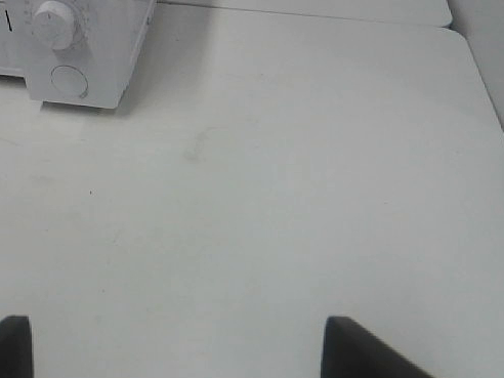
[request] To get the round button at pixel (69, 79) out of the picture by the longest sideways route, do I slide it left or right?
[reply] right
[request] If this image were split down the middle into two tiles, which tile would lack the round button at pixel (69, 79), right or left?
[reply] right
[request] Someone facing the camera is told to glance toward the microwave at pixel (73, 43). With 12 o'clock straight ahead, should they glance nearer 3 o'clock or 9 o'clock?
[reply] 3 o'clock
